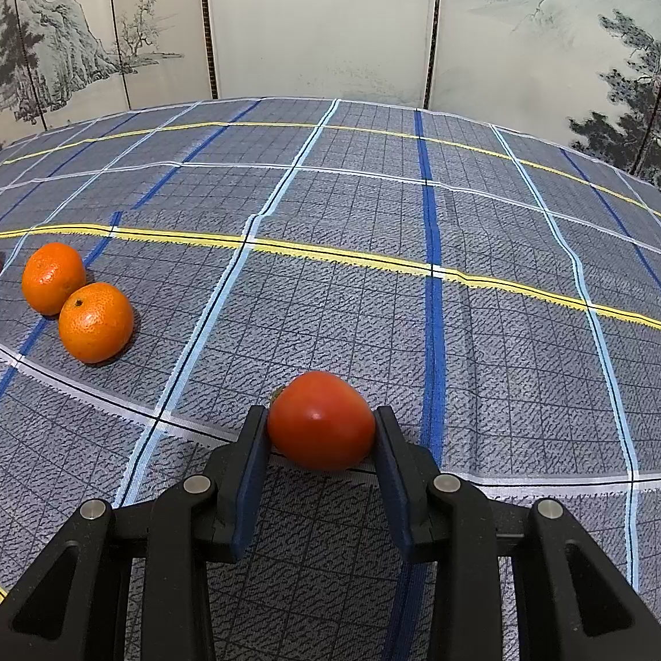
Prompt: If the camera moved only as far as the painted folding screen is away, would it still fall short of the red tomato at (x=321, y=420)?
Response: no

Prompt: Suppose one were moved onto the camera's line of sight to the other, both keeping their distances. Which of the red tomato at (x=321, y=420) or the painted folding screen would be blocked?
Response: the painted folding screen

